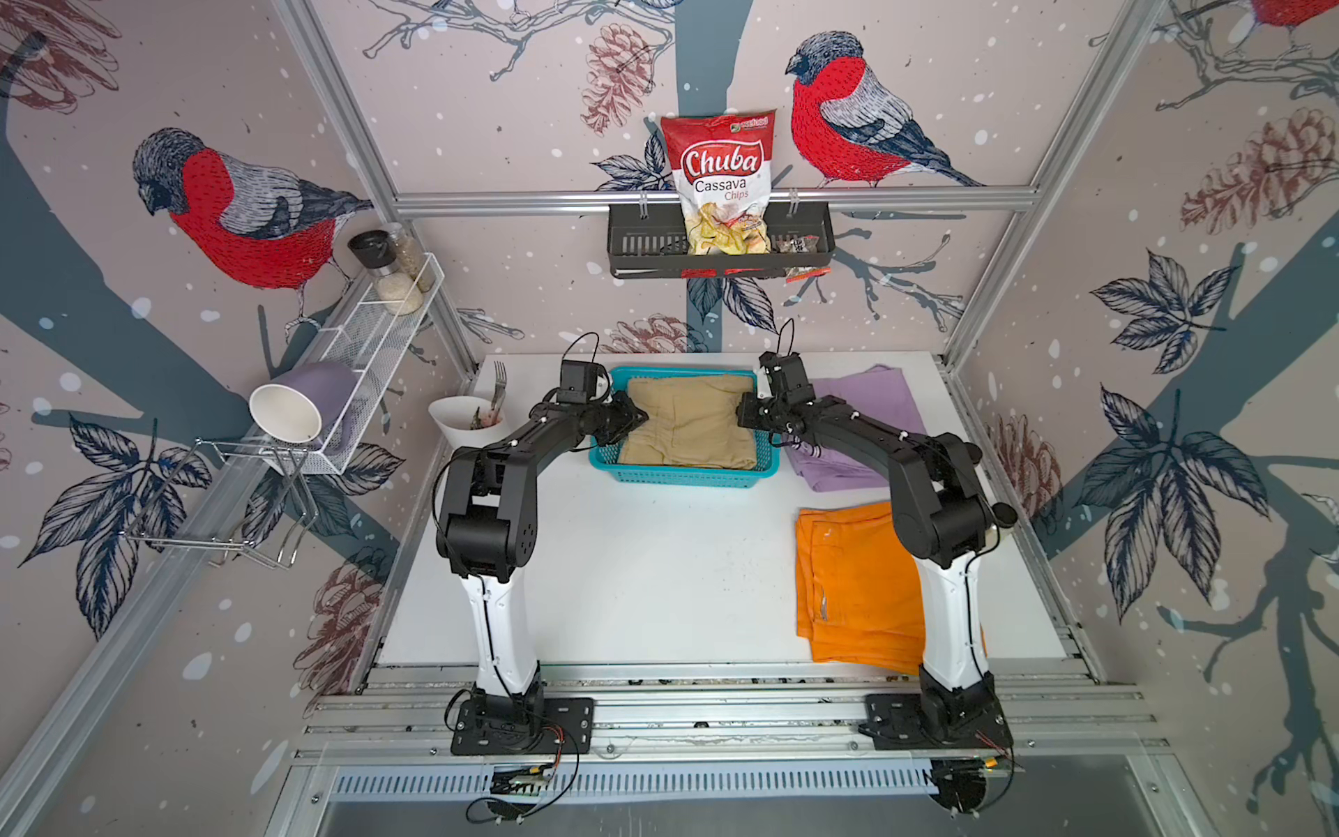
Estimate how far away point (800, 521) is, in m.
0.928
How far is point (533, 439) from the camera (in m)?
0.644
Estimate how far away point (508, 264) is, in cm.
108.7
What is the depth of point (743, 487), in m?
0.993
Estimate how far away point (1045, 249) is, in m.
0.990
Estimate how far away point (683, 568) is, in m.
0.912
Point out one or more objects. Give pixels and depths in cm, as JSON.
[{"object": "red Chuba chips bag", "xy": [727, 201], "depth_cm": 85.4}, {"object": "lilac white cup", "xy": [300, 407], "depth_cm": 61.9}, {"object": "black lid jar", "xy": [378, 258], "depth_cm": 79.5}]
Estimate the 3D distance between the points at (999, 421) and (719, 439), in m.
0.623
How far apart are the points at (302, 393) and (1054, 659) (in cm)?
116.8
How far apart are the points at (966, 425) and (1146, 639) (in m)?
0.495
